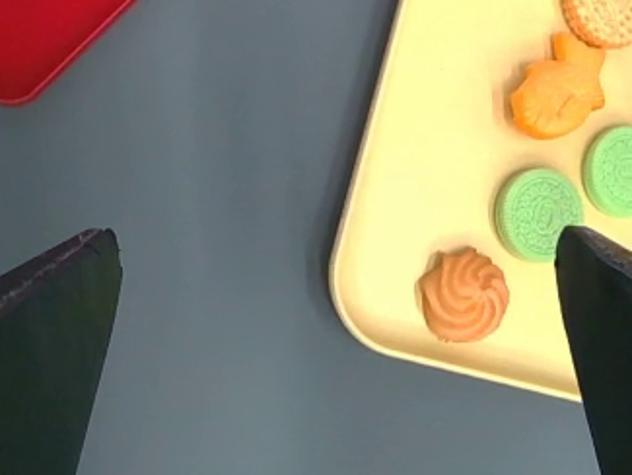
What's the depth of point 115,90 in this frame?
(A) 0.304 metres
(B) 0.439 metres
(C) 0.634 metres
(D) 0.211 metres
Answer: (A) 0.304 metres
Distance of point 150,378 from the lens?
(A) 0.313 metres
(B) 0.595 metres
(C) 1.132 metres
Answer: (A) 0.313 metres
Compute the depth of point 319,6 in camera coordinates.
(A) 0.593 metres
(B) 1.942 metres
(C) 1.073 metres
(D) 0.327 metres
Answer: (D) 0.327 metres
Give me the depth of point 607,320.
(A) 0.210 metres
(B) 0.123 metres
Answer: (B) 0.123 metres
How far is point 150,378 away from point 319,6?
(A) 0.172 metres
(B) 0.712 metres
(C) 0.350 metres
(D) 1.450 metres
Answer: (A) 0.172 metres
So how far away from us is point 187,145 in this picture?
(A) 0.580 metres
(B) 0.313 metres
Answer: (B) 0.313 metres
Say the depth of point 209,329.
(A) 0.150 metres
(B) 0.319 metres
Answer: (B) 0.319 metres
